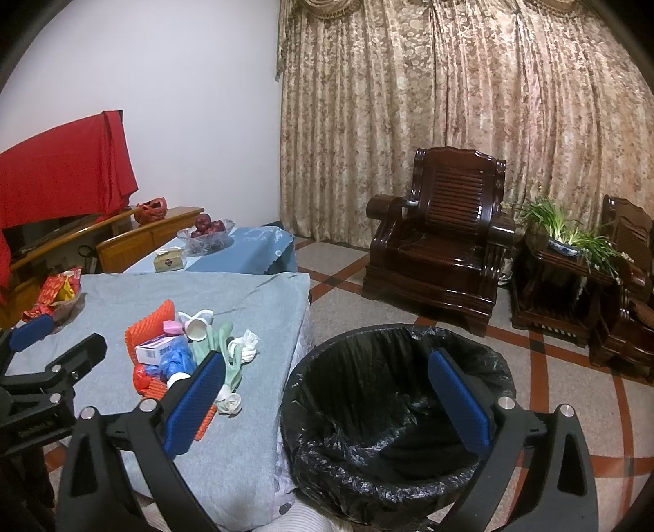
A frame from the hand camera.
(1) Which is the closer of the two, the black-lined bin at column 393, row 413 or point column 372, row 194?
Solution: black-lined bin at column 393, row 413
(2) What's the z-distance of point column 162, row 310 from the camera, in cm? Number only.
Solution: 41.4
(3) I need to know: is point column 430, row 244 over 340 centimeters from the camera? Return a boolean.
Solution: False
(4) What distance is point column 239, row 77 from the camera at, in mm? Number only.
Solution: 1780
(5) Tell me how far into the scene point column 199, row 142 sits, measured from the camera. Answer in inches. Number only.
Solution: 69.1
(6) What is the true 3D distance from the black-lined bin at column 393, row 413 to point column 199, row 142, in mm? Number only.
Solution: 2333
